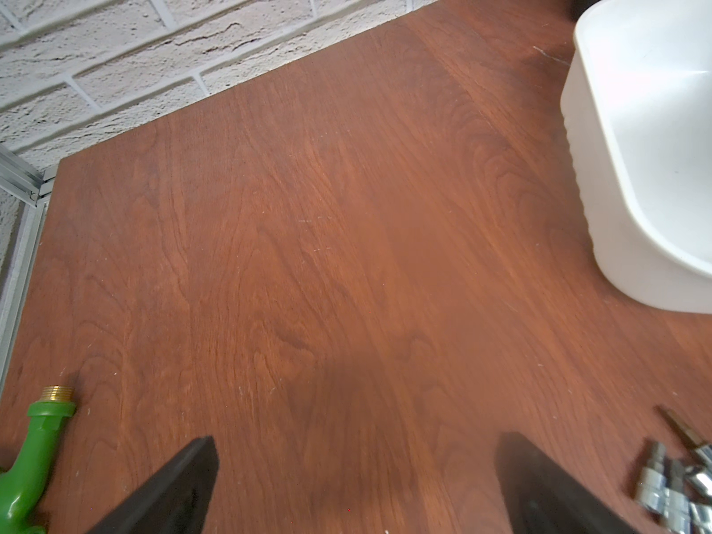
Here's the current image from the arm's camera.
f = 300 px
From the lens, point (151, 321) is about 27.6 cm away.
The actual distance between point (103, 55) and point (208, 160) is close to 18.5 cm.
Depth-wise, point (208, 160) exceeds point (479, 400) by 17.0 cm.
